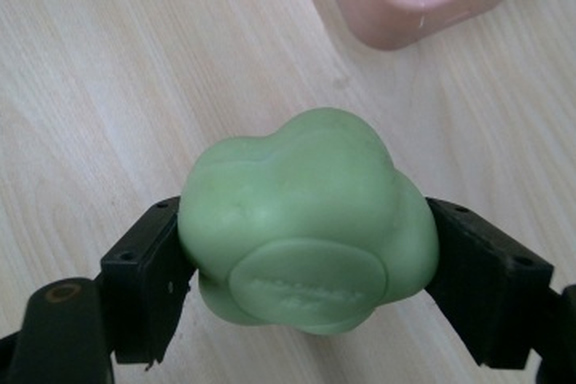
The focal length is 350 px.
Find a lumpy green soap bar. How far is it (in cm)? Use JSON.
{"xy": [308, 232], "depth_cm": 6.8}
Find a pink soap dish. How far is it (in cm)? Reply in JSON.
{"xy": [388, 23], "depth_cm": 14.5}
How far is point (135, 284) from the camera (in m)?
0.065
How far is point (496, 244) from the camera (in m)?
0.071
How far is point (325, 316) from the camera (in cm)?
7.8
